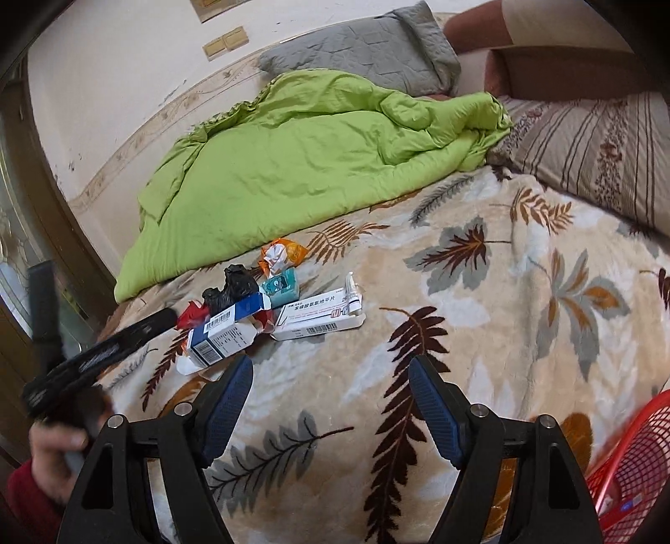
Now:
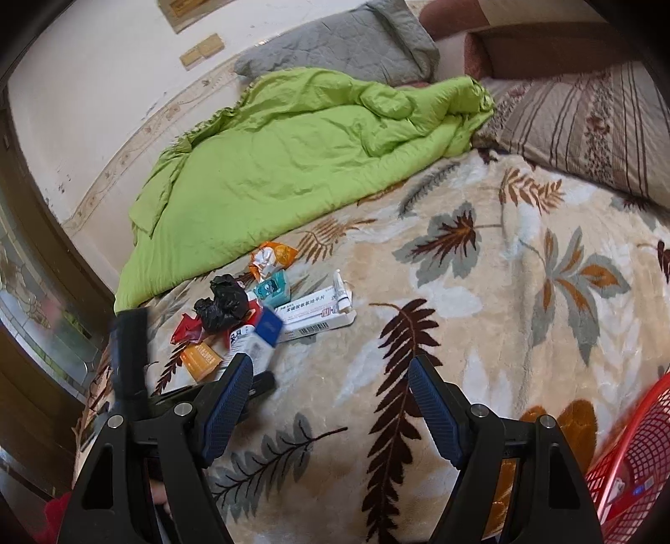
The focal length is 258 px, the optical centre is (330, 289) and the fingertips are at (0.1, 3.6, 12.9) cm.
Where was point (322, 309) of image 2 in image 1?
[332, 310]
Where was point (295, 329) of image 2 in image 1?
[303, 328]
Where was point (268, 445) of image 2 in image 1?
[270, 440]
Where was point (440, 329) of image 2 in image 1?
[448, 337]
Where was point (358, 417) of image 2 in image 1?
[365, 418]
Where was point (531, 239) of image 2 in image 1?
[539, 257]
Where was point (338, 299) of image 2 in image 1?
[348, 301]
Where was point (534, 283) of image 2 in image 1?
[540, 299]
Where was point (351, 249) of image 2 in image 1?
[364, 253]
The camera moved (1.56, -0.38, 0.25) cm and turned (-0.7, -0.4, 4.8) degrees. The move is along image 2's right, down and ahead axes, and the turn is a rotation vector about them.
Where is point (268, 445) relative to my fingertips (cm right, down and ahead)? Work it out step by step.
In image 1: (270, 440)
Lens distortion: too large to triangulate
Depth: about 19.9 cm
Right of the camera: about -5.7 cm
Down from the camera: about 14.2 cm
Offset = (right, down, depth) - fingertips = (-5.7, 14.2, 19.9) - (0.1, 3.6, 12.9) = (-5.8, 10.6, 7.0) cm
Would closing now pinch that exact spot? no
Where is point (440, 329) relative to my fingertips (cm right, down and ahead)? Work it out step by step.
In image 1: (448, 337)
Lens distortion: too large to triangulate
Depth: about 21.4 cm
Right of the camera: about 9.8 cm
Down from the camera: about 3.5 cm
Offset = (right, down, depth) - fingertips = (9.8, 3.5, 21.4) - (0.1, 3.6, 12.9) = (9.7, -0.1, 8.5) cm
Would closing now pinch that exact spot? no
